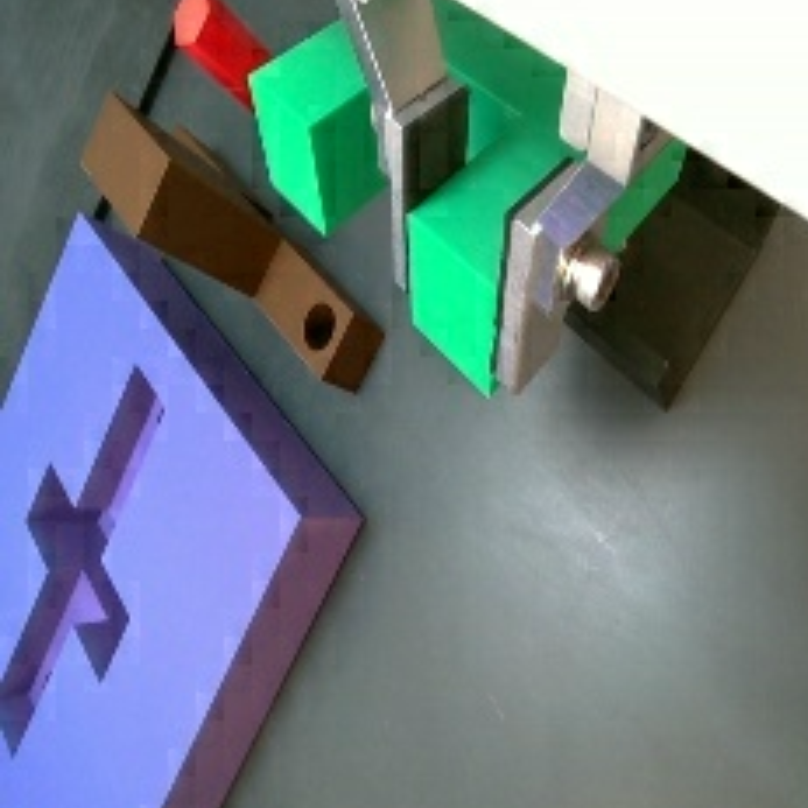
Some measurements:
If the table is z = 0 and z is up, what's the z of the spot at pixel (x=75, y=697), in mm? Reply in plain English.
The spot at pixel (x=75, y=697) is 53 mm above the table.
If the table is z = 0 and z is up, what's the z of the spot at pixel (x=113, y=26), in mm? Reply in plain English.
Measured up from the table, the spot at pixel (x=113, y=26) is at 30 mm.
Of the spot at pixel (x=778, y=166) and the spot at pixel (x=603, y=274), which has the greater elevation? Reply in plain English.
Of the spot at pixel (x=778, y=166) and the spot at pixel (x=603, y=274), the spot at pixel (x=778, y=166) is higher.
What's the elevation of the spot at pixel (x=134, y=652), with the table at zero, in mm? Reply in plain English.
Relative to the table, the height of the spot at pixel (x=134, y=652) is 54 mm.
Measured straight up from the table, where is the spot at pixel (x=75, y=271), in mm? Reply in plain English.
Relative to the table, the height of the spot at pixel (x=75, y=271) is 55 mm.
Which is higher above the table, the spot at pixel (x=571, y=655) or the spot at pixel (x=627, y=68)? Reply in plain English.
The one that's higher is the spot at pixel (x=627, y=68).
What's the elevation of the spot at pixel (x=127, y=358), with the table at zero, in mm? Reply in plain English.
The spot at pixel (x=127, y=358) is 54 mm above the table.
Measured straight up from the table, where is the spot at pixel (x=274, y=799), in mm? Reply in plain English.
Measured up from the table, the spot at pixel (x=274, y=799) is at 0 mm.
